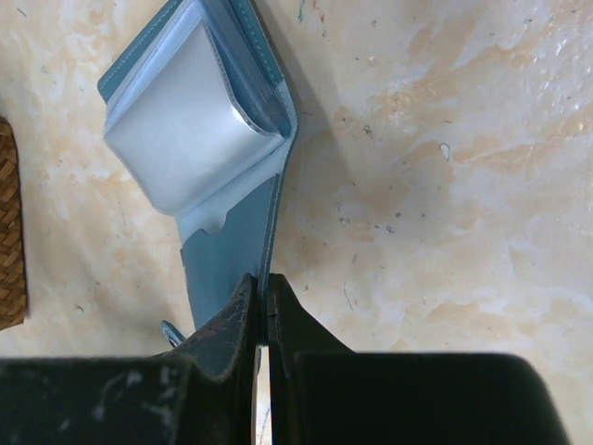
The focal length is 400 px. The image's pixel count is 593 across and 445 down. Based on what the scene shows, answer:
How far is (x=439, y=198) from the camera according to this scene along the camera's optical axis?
16.0cm

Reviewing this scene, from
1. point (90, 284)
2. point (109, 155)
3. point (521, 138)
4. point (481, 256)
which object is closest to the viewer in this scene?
point (521, 138)

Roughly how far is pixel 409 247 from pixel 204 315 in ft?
0.325

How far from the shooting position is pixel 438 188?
6.23 inches

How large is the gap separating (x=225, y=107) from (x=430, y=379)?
0.145m

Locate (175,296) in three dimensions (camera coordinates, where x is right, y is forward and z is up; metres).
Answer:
(-0.076, 0.248, -0.046)

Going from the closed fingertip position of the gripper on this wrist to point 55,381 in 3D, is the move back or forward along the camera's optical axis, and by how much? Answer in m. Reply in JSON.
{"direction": "back", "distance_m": 0.117}

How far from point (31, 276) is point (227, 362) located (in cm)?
32.2

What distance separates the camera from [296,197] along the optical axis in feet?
0.610

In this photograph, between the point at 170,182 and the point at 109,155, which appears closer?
the point at 170,182

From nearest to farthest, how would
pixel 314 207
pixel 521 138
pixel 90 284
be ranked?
1. pixel 521 138
2. pixel 314 207
3. pixel 90 284

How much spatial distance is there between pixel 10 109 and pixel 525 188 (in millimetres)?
296

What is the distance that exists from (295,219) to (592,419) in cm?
14.7

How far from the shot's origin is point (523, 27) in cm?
12.9

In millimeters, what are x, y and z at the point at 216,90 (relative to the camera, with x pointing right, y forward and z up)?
(-32, 160, 53)

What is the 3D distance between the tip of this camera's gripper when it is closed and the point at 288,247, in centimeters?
5.1

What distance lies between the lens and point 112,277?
0.886 feet

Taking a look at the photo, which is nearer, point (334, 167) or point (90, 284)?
point (334, 167)

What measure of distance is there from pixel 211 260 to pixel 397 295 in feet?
0.284

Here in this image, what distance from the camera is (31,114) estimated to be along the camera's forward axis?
0.245 meters

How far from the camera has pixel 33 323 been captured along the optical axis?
34.4cm

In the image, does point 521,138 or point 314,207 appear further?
point 314,207

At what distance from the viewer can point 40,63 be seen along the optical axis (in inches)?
8.88

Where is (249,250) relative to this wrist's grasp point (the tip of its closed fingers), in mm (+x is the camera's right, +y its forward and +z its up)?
(-9, 16, 10)

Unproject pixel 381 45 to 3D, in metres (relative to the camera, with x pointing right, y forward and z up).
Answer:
(0.031, 0.149, 0.065)

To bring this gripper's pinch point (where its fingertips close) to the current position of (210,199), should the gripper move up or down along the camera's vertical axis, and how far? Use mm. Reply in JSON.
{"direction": "up", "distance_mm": 32}

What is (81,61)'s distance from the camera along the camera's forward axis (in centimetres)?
21.2
